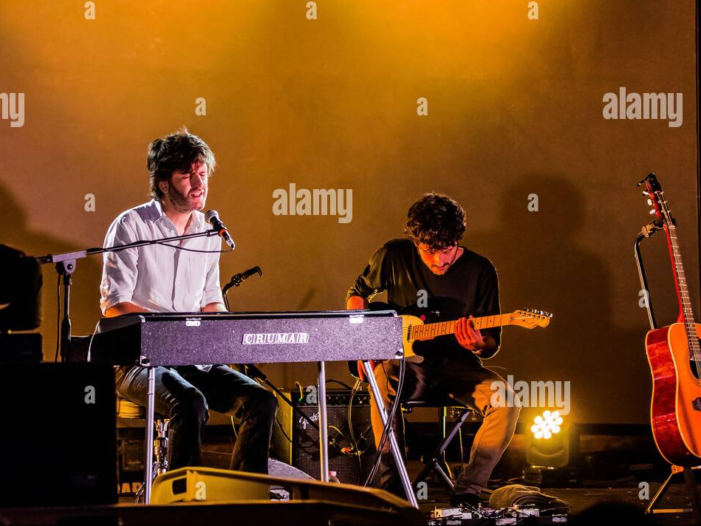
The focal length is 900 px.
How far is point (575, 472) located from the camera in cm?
525

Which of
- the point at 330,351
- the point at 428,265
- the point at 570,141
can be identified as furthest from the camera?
the point at 570,141

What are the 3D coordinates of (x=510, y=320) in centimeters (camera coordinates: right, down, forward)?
(81, 29, 465)

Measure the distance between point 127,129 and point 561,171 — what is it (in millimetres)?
2722

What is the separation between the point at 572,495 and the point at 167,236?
2578 millimetres

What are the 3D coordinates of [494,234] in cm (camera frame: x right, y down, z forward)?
(90, -18, 570)

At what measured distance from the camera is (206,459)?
4851mm

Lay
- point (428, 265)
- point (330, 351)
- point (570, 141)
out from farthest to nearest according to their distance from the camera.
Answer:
1. point (570, 141)
2. point (428, 265)
3. point (330, 351)

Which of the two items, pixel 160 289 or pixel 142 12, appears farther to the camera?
pixel 142 12

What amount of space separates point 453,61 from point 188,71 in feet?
5.46

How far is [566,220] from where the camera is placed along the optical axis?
5.77 meters

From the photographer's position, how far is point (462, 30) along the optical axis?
18.8 ft

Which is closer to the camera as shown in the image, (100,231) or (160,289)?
(160,289)

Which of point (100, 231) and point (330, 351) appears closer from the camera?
point (330, 351)

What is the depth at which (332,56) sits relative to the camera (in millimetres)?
5595

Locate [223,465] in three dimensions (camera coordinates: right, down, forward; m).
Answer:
(-0.67, 1.06, 4.75)

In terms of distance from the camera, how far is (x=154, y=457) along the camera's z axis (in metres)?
4.09

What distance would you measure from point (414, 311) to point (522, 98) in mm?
1857

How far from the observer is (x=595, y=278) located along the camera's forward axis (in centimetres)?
578

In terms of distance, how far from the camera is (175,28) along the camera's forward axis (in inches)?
214

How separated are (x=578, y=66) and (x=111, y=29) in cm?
295

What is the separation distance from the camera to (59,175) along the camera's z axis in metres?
5.30

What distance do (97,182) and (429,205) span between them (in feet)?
6.62
